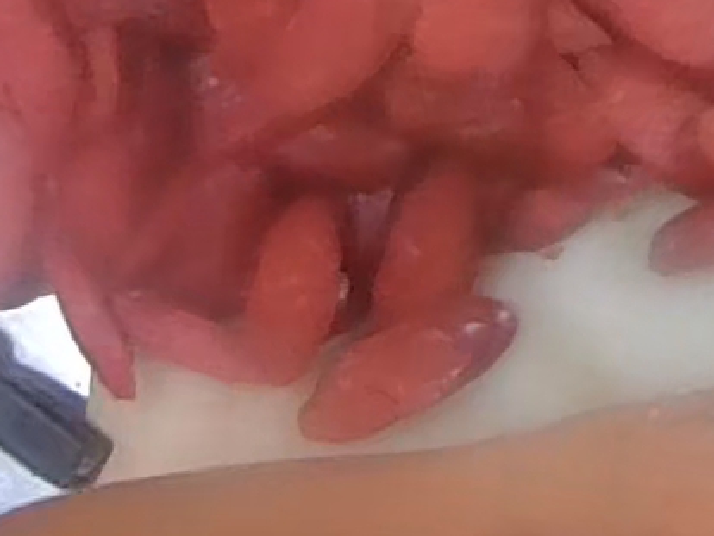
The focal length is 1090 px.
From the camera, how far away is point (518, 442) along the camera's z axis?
16.89 inches

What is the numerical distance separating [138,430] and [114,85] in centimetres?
15.8

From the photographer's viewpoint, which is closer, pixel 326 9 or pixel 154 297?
pixel 326 9

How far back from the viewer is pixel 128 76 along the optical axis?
483 mm

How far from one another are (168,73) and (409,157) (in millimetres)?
109

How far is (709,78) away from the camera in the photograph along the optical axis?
44.6 centimetres

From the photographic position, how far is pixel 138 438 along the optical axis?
520 mm

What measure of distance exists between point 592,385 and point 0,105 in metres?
0.30

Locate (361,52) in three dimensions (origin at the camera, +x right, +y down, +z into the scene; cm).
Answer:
(0.2, -8.7, 44.6)

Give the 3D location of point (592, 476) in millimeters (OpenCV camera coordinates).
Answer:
(92, 81, 418)

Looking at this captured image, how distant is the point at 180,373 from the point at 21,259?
0.11m

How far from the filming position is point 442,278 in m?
0.48

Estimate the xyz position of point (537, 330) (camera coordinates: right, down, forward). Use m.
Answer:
(0.080, 0.028, 0.480)

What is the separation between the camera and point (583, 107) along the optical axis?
45.9 centimetres

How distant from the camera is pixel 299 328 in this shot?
48.5 cm

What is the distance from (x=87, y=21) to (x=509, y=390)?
246mm

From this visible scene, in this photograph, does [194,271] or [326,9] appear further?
[194,271]

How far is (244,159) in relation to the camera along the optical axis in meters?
0.47

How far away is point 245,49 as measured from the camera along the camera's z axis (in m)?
0.46

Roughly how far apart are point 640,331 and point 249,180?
183mm
